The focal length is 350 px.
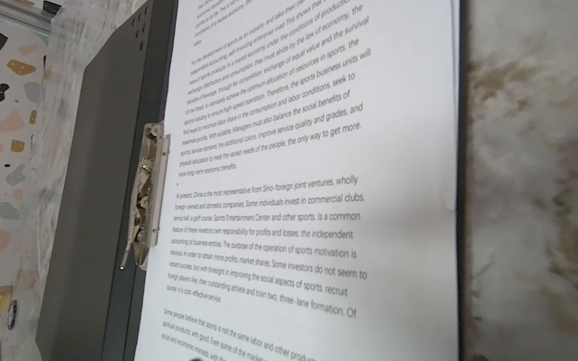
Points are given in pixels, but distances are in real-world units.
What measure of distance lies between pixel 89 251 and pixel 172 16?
0.674ft

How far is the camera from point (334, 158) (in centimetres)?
13.8

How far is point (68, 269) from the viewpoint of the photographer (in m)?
0.383

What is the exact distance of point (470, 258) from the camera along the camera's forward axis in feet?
0.309

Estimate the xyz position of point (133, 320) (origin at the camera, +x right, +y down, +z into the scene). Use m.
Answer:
(-0.104, 0.090, 0.257)

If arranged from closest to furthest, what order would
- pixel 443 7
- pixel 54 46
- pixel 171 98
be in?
1. pixel 443 7
2. pixel 171 98
3. pixel 54 46

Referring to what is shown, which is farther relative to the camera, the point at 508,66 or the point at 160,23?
the point at 160,23

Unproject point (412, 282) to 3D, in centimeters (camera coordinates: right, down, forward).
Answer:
(3.9, 3.0, 10.6)

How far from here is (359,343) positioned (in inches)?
4.63

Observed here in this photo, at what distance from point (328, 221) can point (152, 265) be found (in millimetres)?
159

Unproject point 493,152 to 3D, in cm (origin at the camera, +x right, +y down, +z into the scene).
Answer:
(5.9, -0.7, 9.3)

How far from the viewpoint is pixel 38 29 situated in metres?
0.770

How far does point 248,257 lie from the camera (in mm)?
171

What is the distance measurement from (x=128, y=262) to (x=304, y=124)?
0.622ft

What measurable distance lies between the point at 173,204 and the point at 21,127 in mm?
690

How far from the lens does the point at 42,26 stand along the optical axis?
2.527ft

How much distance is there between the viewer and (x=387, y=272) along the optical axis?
0.371ft

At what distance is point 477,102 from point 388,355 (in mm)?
79

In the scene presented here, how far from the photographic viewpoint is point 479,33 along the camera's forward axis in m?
0.101

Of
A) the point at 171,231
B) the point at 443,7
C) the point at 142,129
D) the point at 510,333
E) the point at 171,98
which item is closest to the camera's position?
the point at 510,333

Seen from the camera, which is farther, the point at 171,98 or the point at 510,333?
the point at 171,98

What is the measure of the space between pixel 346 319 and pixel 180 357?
0.123 metres

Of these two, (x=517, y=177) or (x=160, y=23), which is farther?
(x=160, y=23)
